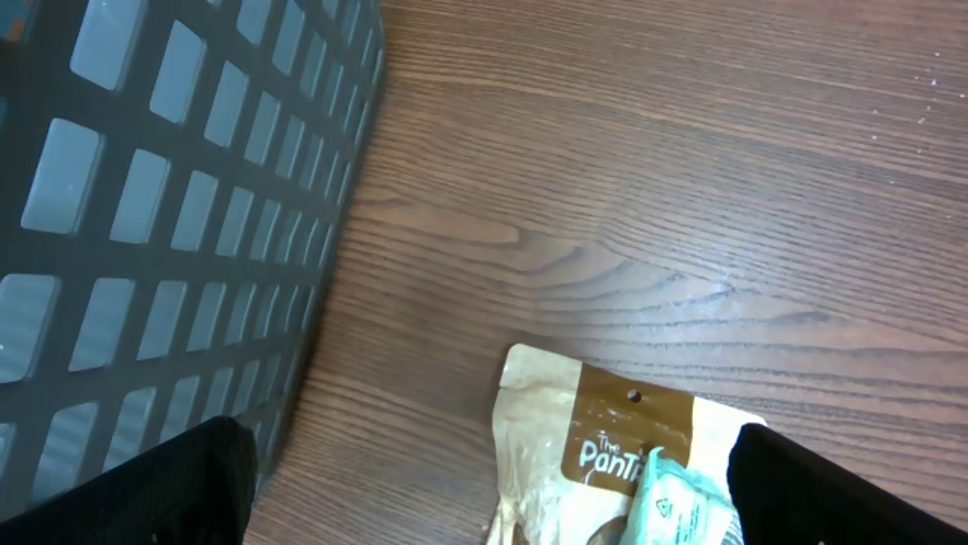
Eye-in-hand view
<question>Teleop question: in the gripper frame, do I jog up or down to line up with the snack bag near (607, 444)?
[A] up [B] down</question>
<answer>[B]</answer>
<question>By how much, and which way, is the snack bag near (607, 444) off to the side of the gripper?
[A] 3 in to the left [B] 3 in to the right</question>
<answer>[B]</answer>
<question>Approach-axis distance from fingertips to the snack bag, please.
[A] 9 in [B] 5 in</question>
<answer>[B]</answer>
